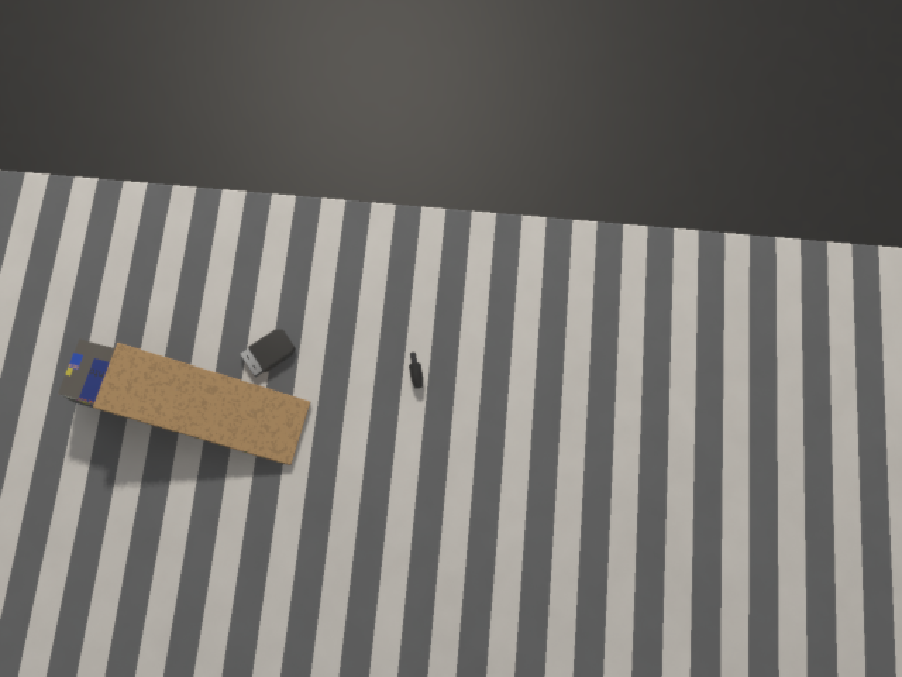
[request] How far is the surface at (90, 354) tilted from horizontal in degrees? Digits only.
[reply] 0
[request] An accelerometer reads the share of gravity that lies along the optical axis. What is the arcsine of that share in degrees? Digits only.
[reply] 74
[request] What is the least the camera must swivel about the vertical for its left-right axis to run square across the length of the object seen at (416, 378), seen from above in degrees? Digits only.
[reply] 10
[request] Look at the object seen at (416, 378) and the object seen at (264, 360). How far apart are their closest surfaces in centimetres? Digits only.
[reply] 10.0
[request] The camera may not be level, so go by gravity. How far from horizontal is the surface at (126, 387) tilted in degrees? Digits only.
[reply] 14
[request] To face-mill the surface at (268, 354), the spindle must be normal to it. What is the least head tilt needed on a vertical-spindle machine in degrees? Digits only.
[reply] 1
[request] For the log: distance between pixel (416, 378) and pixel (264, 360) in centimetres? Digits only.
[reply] 13.3
